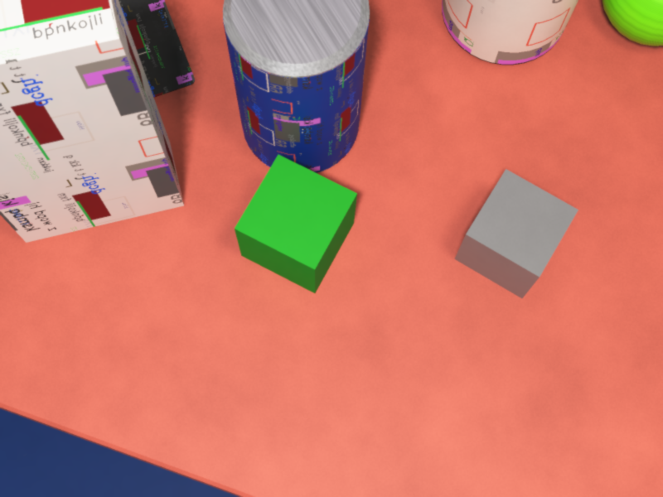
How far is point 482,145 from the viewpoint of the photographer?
1.752ft

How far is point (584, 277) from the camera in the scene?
1.676 feet

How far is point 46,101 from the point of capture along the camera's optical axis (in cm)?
38.0

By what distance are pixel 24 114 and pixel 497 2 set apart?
0.810 ft

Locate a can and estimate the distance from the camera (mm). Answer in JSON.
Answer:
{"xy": [298, 76], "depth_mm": 414}

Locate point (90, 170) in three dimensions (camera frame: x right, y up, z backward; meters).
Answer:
(-0.114, 0.037, -0.449)

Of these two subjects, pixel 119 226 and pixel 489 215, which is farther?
pixel 119 226

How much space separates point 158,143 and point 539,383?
22.9 cm

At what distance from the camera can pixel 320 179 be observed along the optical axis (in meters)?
0.478

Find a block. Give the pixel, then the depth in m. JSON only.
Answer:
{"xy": [515, 234], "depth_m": 0.474}

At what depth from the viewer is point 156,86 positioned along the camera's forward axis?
54.2 cm

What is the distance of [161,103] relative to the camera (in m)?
0.539

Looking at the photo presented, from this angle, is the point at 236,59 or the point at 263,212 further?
the point at 263,212

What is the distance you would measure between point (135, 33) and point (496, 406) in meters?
0.295

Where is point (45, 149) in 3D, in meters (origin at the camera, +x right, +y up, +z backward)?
(-0.127, 0.044, -0.418)

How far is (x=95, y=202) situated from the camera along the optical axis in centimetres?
48.5

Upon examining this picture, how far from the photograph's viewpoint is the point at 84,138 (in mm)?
417

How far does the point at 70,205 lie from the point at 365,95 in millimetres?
177
